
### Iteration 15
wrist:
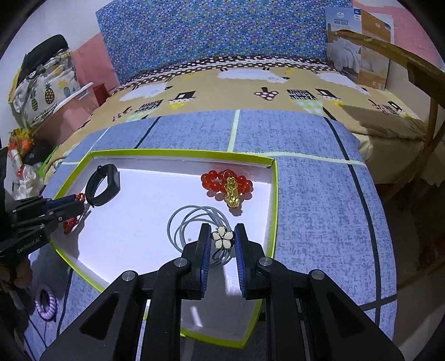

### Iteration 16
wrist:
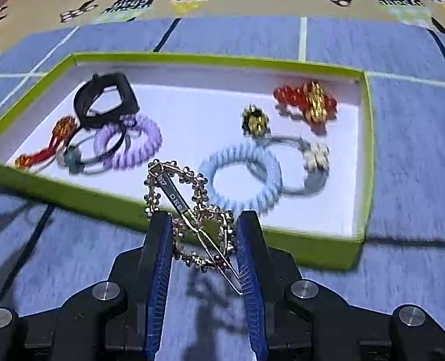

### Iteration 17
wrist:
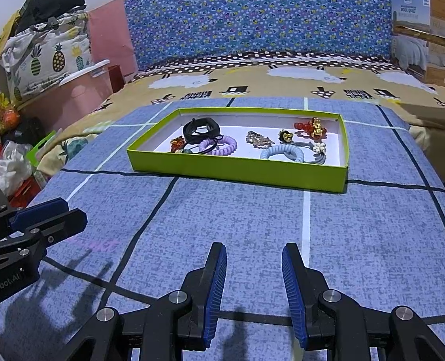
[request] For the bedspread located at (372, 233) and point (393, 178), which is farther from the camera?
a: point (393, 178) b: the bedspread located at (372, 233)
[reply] a
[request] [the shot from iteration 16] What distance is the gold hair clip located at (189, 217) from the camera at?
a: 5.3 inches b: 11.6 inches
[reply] a
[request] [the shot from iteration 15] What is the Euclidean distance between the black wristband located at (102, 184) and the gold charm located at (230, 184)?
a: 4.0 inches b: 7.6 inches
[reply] b
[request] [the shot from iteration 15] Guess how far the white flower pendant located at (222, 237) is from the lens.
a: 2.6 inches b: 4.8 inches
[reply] b
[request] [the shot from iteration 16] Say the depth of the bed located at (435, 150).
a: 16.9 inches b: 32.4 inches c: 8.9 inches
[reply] c
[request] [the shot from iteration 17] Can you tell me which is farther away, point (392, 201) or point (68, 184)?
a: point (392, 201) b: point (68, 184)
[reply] b
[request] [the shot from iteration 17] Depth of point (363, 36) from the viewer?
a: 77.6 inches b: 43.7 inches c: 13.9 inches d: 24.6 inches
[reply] b
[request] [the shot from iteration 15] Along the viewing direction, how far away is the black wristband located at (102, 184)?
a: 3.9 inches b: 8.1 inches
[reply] b
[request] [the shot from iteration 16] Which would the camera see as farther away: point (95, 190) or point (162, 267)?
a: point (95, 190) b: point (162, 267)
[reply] a
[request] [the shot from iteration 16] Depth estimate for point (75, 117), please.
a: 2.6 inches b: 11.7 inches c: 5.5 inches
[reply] b
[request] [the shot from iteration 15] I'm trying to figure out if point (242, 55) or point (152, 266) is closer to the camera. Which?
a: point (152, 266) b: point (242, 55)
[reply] a
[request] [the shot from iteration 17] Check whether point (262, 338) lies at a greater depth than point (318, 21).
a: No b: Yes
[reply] a
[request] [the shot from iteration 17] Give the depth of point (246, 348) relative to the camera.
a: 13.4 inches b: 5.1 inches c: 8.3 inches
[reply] b
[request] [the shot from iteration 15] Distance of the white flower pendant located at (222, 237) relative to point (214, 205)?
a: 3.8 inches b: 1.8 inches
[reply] b
